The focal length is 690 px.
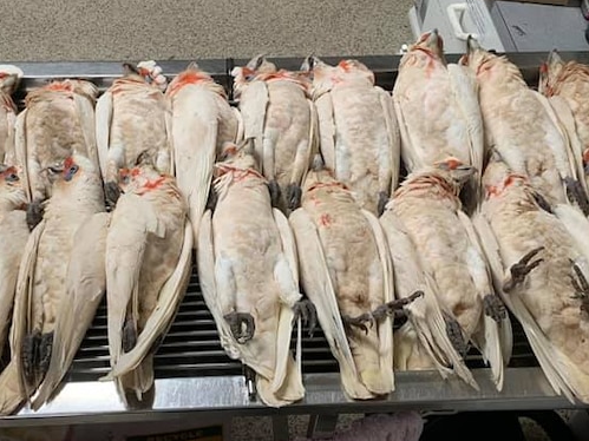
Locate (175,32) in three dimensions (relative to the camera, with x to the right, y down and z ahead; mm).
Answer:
(-497, -784, 2844)

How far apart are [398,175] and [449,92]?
188mm

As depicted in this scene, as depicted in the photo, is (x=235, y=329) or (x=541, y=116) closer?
(x=235, y=329)

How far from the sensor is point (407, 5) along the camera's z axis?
3031mm

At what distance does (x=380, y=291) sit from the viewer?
1.08m

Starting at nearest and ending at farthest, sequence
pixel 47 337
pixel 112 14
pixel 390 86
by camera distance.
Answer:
pixel 47 337, pixel 390 86, pixel 112 14

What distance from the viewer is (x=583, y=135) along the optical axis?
52.9 inches

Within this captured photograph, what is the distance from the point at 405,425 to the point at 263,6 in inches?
89.6

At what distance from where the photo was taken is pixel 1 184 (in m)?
1.12

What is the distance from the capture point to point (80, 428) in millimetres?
1308

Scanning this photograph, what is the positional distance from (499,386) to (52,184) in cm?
78

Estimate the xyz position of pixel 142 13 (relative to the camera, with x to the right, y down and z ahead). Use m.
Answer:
(-0.65, -0.88, 2.90)

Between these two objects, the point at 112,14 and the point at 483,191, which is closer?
the point at 483,191

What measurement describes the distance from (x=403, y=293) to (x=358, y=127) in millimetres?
345

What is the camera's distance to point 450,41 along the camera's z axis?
2.32 m

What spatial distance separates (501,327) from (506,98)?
0.48 metres

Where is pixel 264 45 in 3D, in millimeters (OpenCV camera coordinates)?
(-123, -716, 2826)

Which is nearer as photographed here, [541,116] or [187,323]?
[187,323]

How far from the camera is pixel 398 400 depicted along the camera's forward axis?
1.02 metres

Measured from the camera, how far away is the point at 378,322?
3.45ft

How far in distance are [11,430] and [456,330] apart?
82 centimetres

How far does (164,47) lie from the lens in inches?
110

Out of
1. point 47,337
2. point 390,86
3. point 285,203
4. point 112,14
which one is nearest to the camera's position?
point 47,337
